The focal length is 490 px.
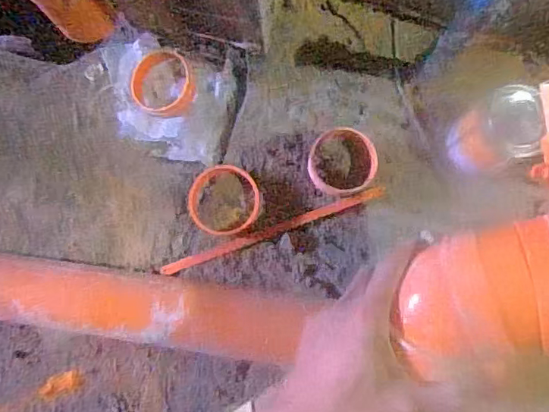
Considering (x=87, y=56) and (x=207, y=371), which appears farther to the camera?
(x=87, y=56)

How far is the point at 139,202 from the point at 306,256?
0.806 ft

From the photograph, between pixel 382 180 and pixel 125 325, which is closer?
pixel 125 325

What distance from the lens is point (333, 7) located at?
652 mm

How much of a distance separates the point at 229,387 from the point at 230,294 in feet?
0.393

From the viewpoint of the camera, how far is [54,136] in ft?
2.265

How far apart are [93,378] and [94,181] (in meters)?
0.268

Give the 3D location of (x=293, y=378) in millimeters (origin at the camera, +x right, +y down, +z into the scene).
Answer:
(13, 122, 348)

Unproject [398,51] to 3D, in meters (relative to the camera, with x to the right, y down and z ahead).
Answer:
(0.166, -0.208, 0.653)

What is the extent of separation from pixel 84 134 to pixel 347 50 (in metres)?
0.387

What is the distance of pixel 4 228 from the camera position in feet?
2.191

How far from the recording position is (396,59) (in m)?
0.657

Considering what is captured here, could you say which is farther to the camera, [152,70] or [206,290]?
[152,70]

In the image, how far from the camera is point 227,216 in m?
0.629

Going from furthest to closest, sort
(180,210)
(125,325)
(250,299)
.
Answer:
(180,210)
(250,299)
(125,325)

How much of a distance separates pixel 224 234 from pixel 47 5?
344 mm

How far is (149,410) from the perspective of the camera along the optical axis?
622 mm

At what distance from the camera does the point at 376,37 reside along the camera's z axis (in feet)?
2.145

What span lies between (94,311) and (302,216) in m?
0.275

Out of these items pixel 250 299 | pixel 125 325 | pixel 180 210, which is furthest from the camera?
pixel 180 210

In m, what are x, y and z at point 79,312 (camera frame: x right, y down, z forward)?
(-0.226, 0.123, 0.560)

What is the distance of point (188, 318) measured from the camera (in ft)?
1.838

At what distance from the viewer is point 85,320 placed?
1.830ft
